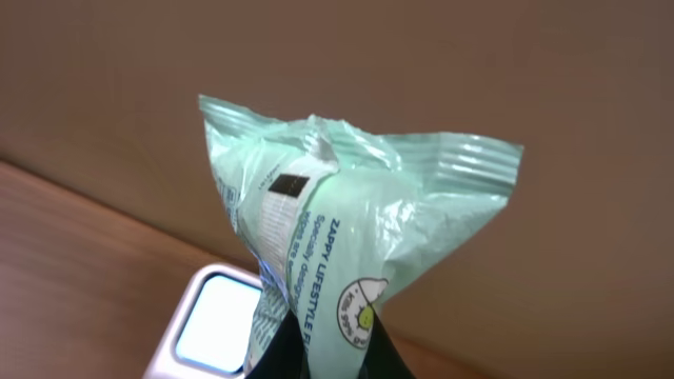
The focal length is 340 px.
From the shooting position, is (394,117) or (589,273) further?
(589,273)

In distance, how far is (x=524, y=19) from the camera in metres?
0.202

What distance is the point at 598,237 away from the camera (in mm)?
309

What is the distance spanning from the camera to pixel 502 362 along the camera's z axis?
0.500 metres

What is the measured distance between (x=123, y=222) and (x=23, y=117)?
141 millimetres

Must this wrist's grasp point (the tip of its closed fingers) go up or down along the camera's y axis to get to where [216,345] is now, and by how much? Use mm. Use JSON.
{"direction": "down", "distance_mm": 108}

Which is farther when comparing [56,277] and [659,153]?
[56,277]

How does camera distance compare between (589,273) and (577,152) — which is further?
(589,273)

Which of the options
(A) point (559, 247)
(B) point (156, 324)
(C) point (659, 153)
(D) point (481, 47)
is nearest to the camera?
(D) point (481, 47)

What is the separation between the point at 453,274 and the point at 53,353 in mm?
395

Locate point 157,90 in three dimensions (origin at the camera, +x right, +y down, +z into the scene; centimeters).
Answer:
(-14.4, -8.1, 27.8)

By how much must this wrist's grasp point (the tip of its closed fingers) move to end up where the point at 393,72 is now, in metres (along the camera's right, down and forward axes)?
(0.042, -0.116, 0.142)

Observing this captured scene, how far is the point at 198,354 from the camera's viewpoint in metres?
0.301

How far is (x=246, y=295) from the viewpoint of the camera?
13.19 inches

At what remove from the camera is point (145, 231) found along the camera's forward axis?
0.407 meters

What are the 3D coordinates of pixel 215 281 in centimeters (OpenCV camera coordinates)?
(-11.4, 8.9, 32.7)

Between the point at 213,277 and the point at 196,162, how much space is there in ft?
0.368

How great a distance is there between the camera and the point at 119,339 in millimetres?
334

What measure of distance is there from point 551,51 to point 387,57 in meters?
0.102

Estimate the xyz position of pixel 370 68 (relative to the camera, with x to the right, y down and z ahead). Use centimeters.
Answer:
(2.5, -8.3, 23.8)

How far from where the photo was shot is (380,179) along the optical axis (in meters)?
0.082

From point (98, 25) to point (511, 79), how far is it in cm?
29.7

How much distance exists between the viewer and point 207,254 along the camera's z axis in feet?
1.410

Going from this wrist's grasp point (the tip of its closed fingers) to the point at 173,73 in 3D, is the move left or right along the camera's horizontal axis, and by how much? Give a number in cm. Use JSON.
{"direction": "left", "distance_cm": 12.5}

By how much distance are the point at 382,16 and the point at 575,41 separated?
0.118 meters

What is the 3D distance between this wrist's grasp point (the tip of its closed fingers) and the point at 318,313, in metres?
0.028

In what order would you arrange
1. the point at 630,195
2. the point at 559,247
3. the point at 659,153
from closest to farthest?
the point at 659,153
the point at 630,195
the point at 559,247
